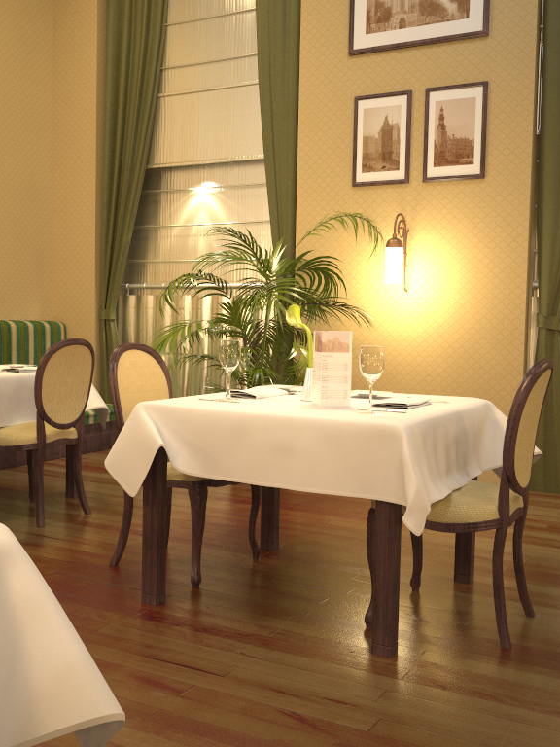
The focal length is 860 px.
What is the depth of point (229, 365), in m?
3.294
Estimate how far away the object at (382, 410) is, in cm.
300.8
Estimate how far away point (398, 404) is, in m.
3.225
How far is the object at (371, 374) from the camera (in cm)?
291.0
